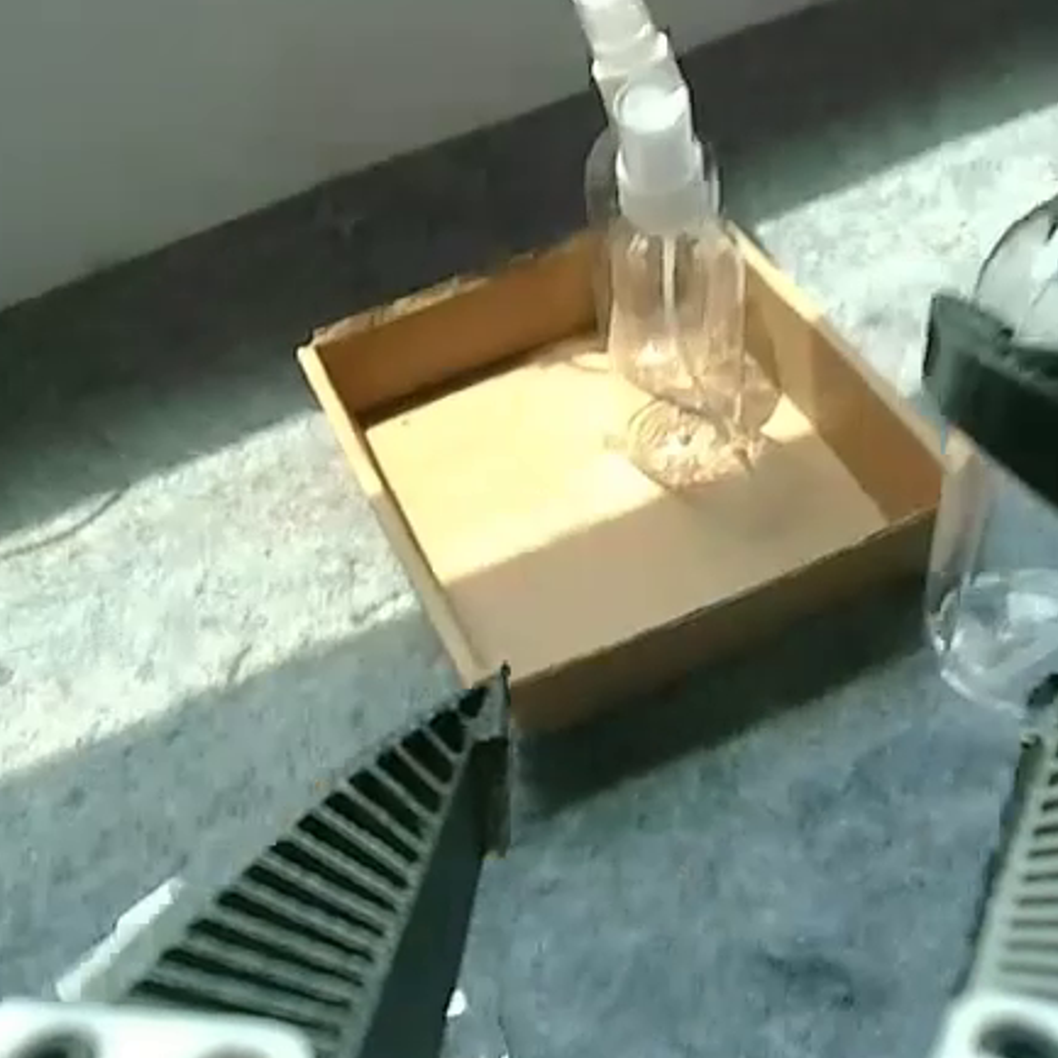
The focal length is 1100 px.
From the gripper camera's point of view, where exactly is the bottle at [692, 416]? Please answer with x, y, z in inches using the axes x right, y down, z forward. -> [2.0, -1.5, 14.9]
